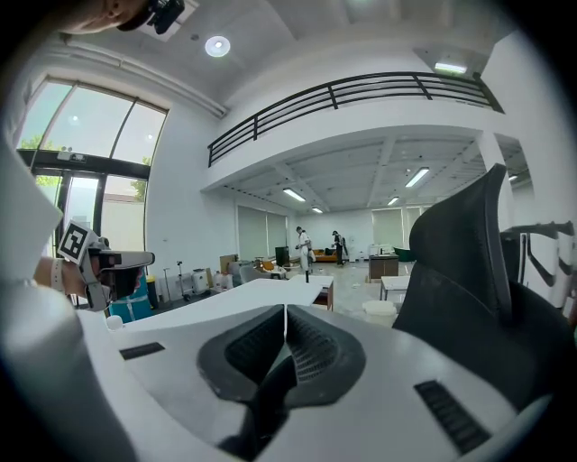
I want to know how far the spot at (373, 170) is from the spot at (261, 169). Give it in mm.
2518 millimetres
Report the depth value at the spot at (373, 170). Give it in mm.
2671 millimetres
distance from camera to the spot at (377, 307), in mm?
1030 millimetres
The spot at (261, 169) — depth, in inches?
104.3 inches
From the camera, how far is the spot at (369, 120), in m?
1.204 metres
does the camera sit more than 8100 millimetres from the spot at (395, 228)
no
